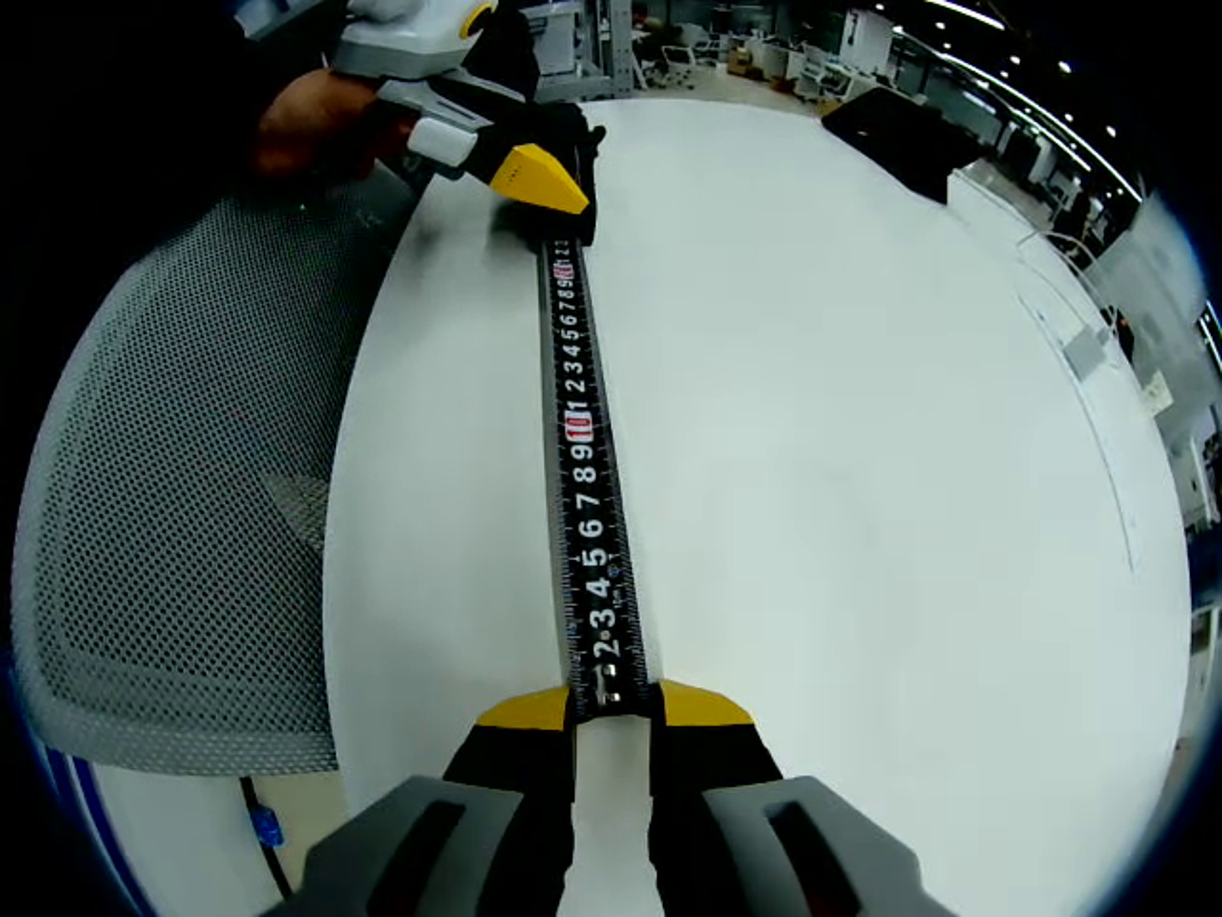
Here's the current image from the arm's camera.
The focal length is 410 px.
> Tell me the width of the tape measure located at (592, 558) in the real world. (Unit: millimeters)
25 mm.
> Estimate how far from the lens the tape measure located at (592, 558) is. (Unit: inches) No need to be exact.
5 in.
